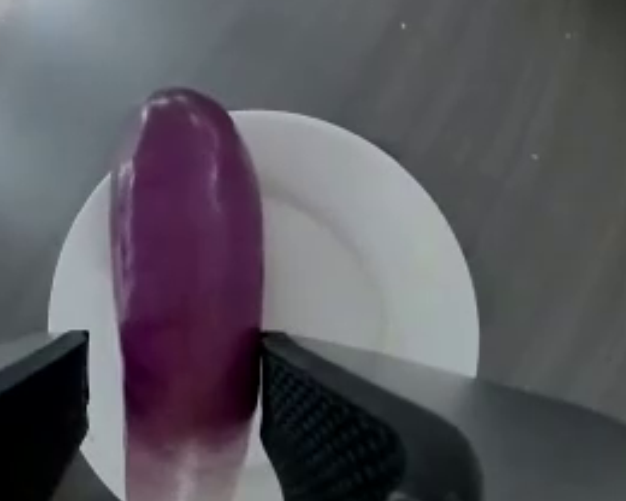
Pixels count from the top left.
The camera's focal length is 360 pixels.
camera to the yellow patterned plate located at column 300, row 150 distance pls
I can't find the yellow patterned plate in this picture.
Less than 20 cm from the camera: is that where point column 374, row 227 is? Return a boolean.
True
At which pixel can you see a white plate, and how far away, in cm?
column 391, row 254, 12.0 cm
